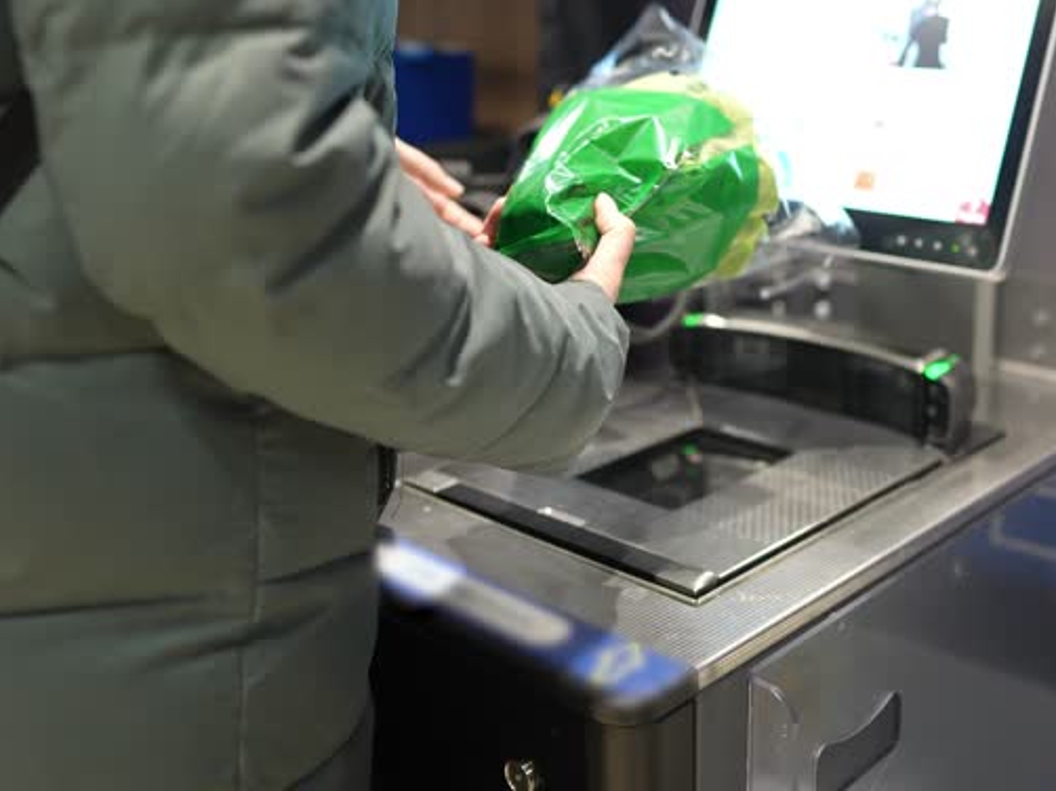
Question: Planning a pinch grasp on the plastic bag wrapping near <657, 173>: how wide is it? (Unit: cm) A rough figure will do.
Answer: 21

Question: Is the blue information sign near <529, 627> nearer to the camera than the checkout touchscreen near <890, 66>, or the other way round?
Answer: blue information sign

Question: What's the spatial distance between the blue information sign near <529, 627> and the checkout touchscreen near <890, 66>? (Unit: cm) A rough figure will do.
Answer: 59

